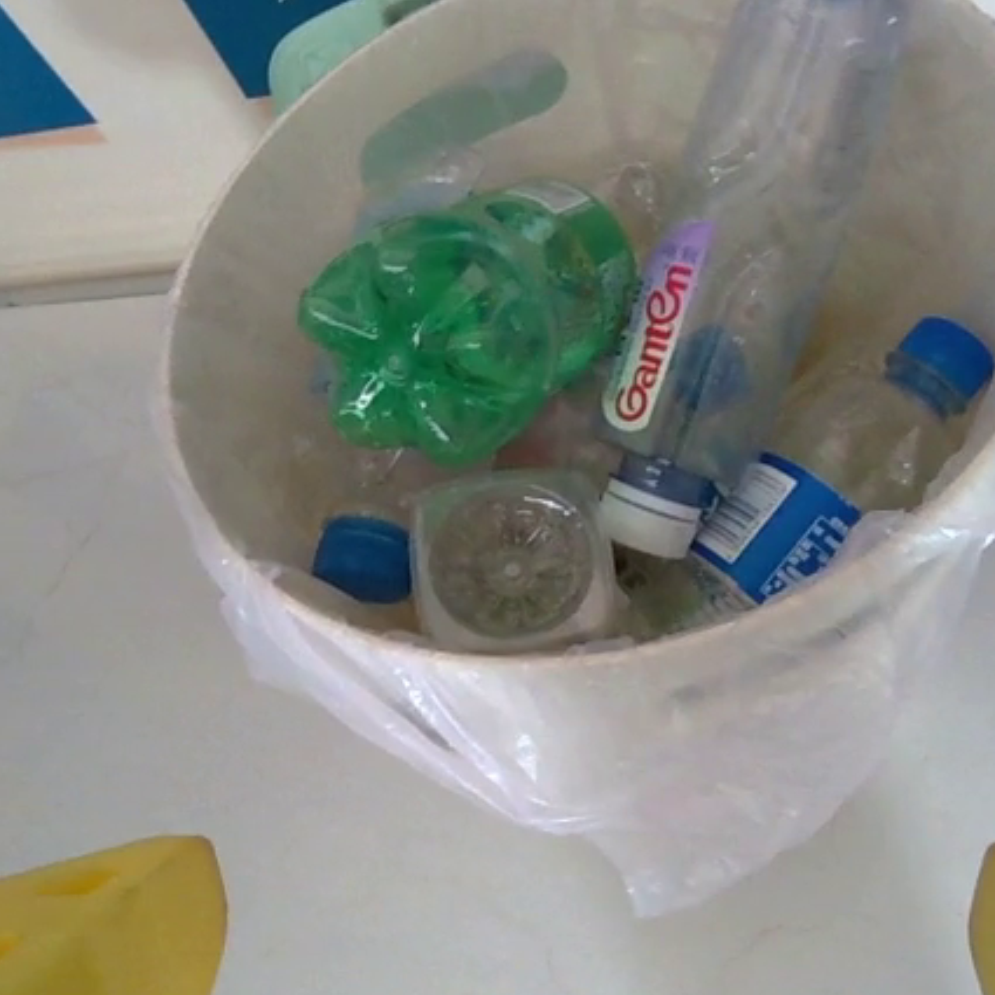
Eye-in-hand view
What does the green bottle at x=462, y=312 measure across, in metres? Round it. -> About 0.06 metres, judging by the image.
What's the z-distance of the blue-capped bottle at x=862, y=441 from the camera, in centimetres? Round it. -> 29 centimetres from the camera.
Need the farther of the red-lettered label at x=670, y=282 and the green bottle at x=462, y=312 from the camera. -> The red-lettered label.
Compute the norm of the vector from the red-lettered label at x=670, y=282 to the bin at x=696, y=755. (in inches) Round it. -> That's roughly 5 inches.
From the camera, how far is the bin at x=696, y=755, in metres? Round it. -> Estimated at 0.24 metres.
